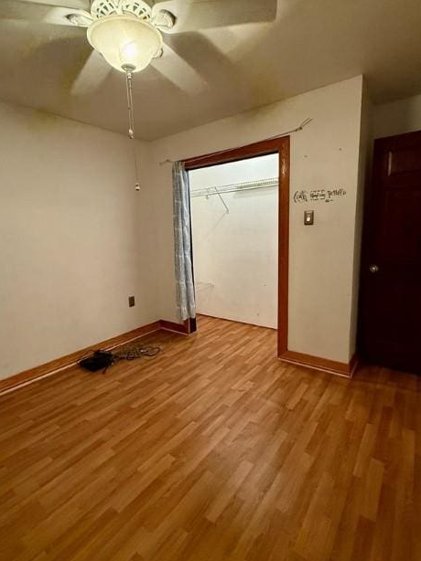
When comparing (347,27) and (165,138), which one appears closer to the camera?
(347,27)

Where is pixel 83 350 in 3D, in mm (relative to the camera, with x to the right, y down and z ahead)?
(-1324, 730, 2846)

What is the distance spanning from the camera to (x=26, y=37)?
4.77 ft

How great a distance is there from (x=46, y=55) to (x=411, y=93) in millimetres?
2763

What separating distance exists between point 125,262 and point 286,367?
6.89 feet

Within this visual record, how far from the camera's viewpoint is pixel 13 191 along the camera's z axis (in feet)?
7.42

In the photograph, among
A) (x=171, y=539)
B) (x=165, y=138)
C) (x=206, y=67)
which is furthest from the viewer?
(x=165, y=138)

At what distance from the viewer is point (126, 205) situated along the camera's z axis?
3.18 m

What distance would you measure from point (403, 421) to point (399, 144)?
2.12 meters

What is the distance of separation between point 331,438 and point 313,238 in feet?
4.94

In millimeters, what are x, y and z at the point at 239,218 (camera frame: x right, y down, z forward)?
(386, -836, 3708)

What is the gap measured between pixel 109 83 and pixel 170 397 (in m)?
2.39

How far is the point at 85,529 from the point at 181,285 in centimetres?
226

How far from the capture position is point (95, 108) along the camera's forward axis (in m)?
2.36

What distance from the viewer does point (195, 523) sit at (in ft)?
4.03

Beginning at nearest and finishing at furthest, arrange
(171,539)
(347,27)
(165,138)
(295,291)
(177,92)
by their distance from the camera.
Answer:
(171,539), (347,27), (177,92), (295,291), (165,138)

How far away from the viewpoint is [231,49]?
163 cm

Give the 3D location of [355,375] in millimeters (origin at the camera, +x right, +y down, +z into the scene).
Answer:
(1253, 828, 2391)

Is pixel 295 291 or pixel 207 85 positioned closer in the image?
pixel 207 85

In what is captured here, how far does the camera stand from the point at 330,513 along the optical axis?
4.14ft

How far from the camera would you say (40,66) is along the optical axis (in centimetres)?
172

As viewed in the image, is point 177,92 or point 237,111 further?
point 237,111

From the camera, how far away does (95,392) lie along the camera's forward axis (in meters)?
2.27
